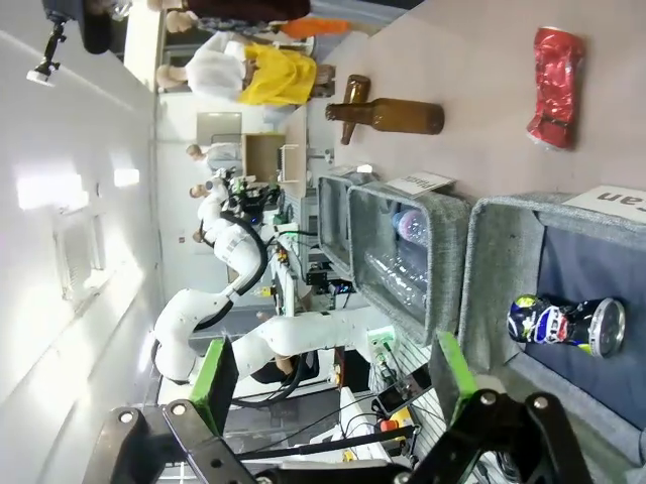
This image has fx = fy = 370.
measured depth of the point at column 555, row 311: 0.30 m
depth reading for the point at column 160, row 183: 4.77 m
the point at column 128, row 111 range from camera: 3.91 m
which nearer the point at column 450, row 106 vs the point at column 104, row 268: the point at column 450, row 106
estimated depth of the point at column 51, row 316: 2.14 m
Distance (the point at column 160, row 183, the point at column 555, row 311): 5.23 m
